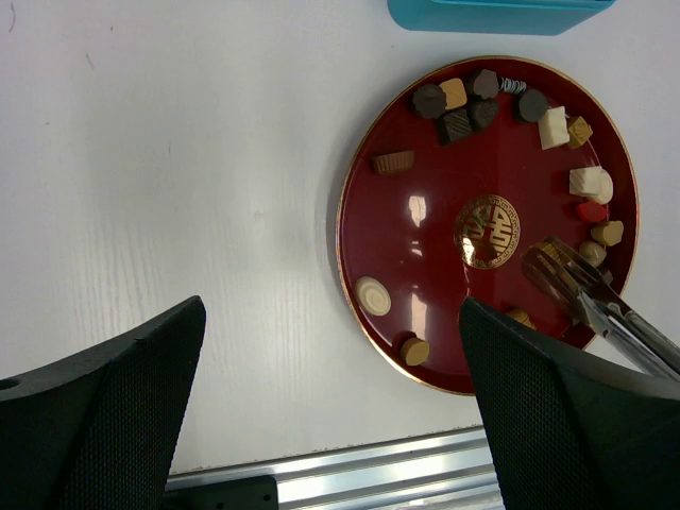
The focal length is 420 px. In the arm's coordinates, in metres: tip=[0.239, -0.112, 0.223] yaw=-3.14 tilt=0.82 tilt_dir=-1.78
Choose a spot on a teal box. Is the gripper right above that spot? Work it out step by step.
Teal box: at (487, 16)
Spot straight below the gripper: (279, 260)
Gap right in the image: about 0.164 m
Gap up in the image: about 0.200 m
Image right, in the arm's axes = (cos(yaw), sin(yaw)) = (cos(-3.14), sin(-3.14)) = (-1.000, -0.002)
Image up, in the arm's axes = (-sin(yaw), cos(yaw)) = (0.002, -1.000)
Move = gap right * image right + gap up * image up = 0.164 * (-1.000, -0.002) + 0.200 * (0.002, -1.000) = (-0.164, -0.200) m
Target = tip + move = (0.239, -0.112) + (-0.164, -0.200) = (0.075, -0.312) m
Distance to move = sqrt((-0.164)^2 + (-0.200)^2) = 0.259 m
Lined up (within 0.02 m)? 0.259 >= 0.02, so no
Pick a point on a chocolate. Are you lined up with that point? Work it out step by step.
Chocolate: at (428, 100)
Spot straight below the gripper: (279, 260)
Gap right in the image: about 0.120 m
Gap up in the image: about 0.133 m
Image right, in the arm's axes = (cos(yaw), sin(yaw)) = (cos(-3.14), sin(-3.14)) = (-1.000, -0.002)
Image up, in the arm's axes = (-sin(yaw), cos(yaw)) = (0.002, -1.000)
Move = gap right * image right + gap up * image up = 0.120 * (-1.000, -0.002) + 0.133 * (0.002, -1.000) = (-0.120, -0.133) m
Target = tip + move = (0.239, -0.112) + (-0.120, -0.133) = (0.119, -0.245) m
Distance to move = sqrt((-0.120)^2 + (-0.133)^2) = 0.179 m
Lined up (within 0.02 m)? 0.179 >= 0.02, so no
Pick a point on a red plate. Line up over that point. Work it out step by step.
Red plate: at (395, 218)
Spot straight below the gripper: (279, 260)
Gap right in the image: about 0.101 m
Gap up in the image: about 0.036 m
Image right, in the arm's axes = (cos(yaw), sin(yaw)) = (cos(-3.14), sin(-3.14)) = (-1.000, -0.002)
Image up, in the arm's axes = (-sin(yaw), cos(yaw)) = (0.002, -1.000)
Move = gap right * image right + gap up * image up = 0.101 * (-1.000, -0.002) + 0.036 * (0.002, -1.000) = (-0.101, -0.036) m
Target = tip + move = (0.239, -0.112) + (-0.101, -0.036) = (0.138, -0.148) m
Distance to move = sqrt((-0.101)^2 + (-0.036)^2) = 0.107 m
Already lined up (within 0.02 m)? 0.107 >= 0.02, so no
